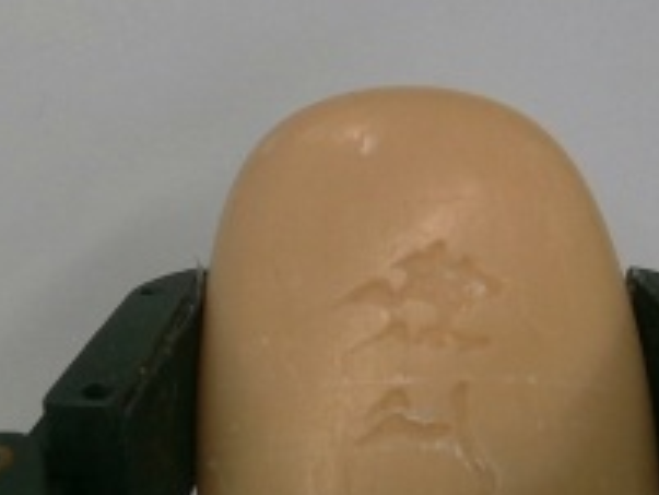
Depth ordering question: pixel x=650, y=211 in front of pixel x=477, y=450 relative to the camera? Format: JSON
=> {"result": false}
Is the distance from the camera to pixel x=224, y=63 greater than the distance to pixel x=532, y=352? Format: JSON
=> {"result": true}
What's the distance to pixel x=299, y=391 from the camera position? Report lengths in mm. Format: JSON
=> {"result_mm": 76}
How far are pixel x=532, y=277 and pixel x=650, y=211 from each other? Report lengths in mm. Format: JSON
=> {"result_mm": 126}
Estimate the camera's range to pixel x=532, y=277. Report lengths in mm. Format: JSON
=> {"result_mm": 81}
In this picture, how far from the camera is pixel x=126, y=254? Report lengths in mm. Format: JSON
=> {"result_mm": 185}
